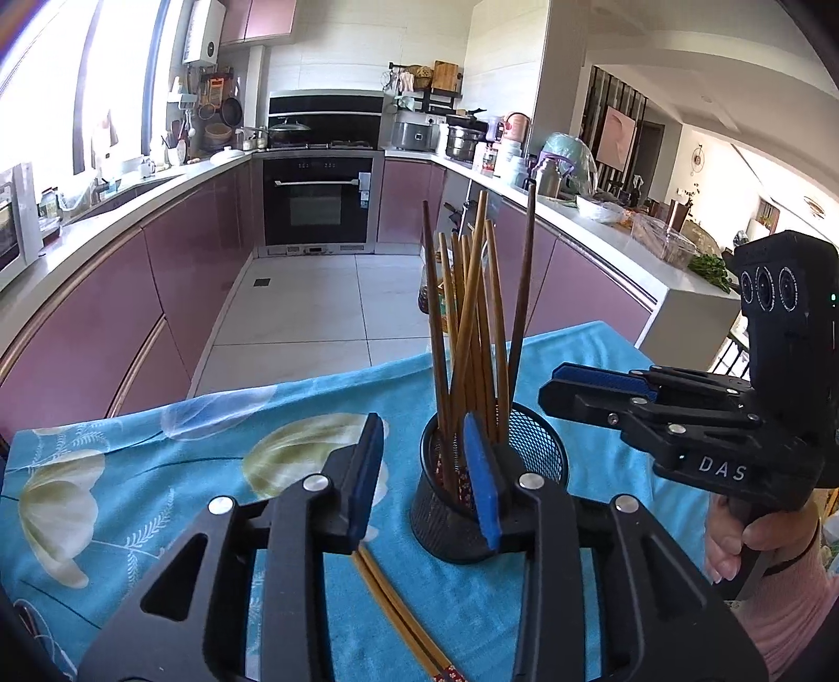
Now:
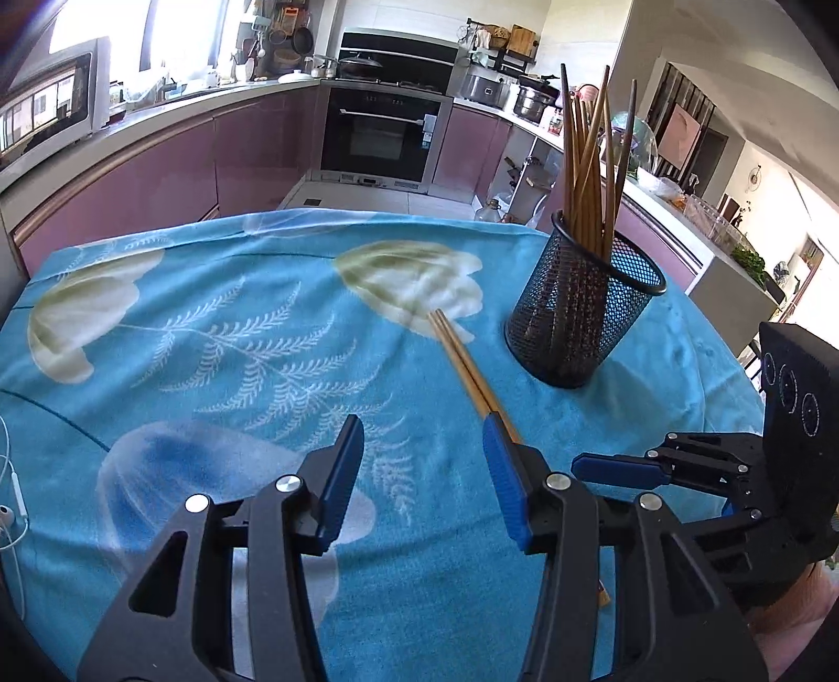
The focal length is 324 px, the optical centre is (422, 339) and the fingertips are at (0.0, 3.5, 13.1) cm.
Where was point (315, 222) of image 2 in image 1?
[222, 415]
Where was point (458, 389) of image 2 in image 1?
[365, 591]
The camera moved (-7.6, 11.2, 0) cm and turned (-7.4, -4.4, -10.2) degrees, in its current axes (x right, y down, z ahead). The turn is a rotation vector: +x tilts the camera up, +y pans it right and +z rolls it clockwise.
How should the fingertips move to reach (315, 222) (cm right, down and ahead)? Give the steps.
In image 1: (222, 415)
Lens distortion: too large to triangulate
Depth: about 27.5 cm
Right of the camera: about -9.9 cm
Down from the camera: about -10.8 cm
Offset = (right, down, depth) - fingertips = (-9.9, -10.8, 27.5) - (0.0, 3.5, 13.1) = (-9.9, -14.3, 14.4) cm
Between the fingers? no
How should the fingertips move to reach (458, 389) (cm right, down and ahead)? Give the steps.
In image 1: (365, 591)
Lens distortion: too large to triangulate
Depth: about 19.6 cm
Right of the camera = (x - centre x) * depth / focal length = (458 - 422) * 19.6 / 324 = 2.2 cm
Down from the camera = (y - centre y) * depth / focal length = (389 - 339) * 19.6 / 324 = 3.0 cm
Offset = (right, down, depth) - fingertips = (2.2, 3.0, 19.6) - (0.0, 3.5, 13.1) = (2.2, -0.5, 6.5) cm
Between the fingers? no
